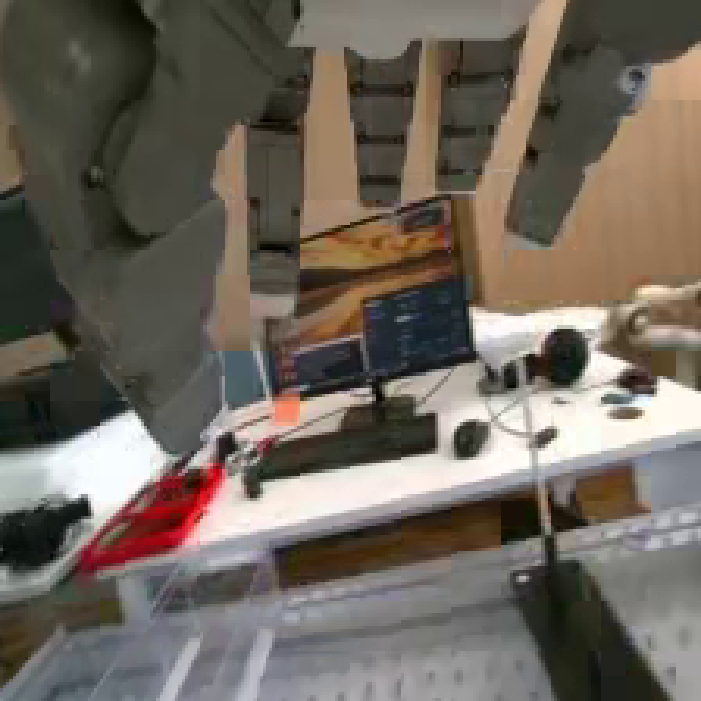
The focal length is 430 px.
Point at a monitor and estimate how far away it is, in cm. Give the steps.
Position in the image: (383, 298)
Opposite edges: (296, 316), (463, 277)
Span in pixels = sqrt((463 - 296)^2 + (316 - 277)^2) = 171 px
Actual span ≈ 44.0 cm
Depth = focal length * actual span / span in pixels = 430 * 44.0 / 171 = 110.6 cm
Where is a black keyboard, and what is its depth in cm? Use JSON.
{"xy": [345, 449], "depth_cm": 96.6}
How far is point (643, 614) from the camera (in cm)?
34.7
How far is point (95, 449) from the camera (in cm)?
111.7
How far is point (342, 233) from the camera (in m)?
1.120
